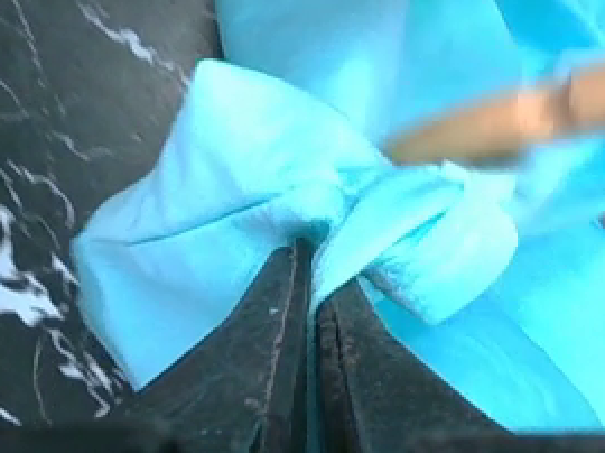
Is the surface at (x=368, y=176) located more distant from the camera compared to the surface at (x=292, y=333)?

yes

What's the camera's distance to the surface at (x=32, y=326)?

The camera sees the surface at (x=32, y=326) at a depth of 42.3 cm.

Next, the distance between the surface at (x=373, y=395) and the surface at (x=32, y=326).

The surface at (x=373, y=395) and the surface at (x=32, y=326) are 36.3 cm apart.

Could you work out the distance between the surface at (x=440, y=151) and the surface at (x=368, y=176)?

The distance from the surface at (x=440, y=151) to the surface at (x=368, y=176) is 3.5 cm.

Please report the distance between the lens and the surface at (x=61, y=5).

From where the picture was taken, the surface at (x=61, y=5) is about 41.1 cm away.

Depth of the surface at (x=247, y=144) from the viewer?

Looking through the camera, the surface at (x=247, y=144) is about 15.0 cm away.

